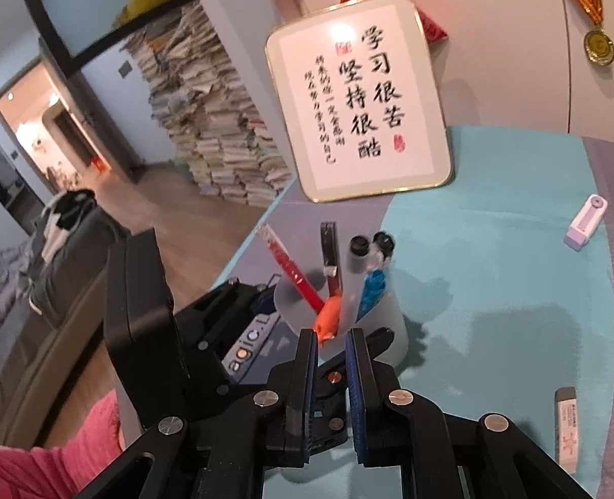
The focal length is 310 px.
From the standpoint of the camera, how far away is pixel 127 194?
2751mm

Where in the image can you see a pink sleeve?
[3, 484]

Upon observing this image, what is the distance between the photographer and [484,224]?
0.280 m

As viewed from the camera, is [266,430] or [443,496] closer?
[443,496]

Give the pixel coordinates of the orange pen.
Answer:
(330, 314)

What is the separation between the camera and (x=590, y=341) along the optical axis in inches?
6.33

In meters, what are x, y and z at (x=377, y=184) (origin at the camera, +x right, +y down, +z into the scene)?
(0.085, -0.078, 0.364)

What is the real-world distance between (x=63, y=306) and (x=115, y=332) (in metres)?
1.588

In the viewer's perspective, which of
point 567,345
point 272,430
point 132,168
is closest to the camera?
point 272,430

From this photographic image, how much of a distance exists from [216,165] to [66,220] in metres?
0.880

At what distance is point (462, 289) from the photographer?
248 millimetres

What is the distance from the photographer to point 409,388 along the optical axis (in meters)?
0.212

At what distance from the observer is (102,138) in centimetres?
266.8

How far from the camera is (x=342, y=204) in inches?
15.21

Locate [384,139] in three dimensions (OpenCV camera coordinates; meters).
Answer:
(0.088, -0.128, 0.339)

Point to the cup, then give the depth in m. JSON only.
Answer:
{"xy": [394, 316], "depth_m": 0.187}

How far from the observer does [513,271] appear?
0.234m

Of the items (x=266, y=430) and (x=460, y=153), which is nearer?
(x=266, y=430)

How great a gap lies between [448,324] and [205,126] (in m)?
1.288

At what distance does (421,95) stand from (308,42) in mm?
150
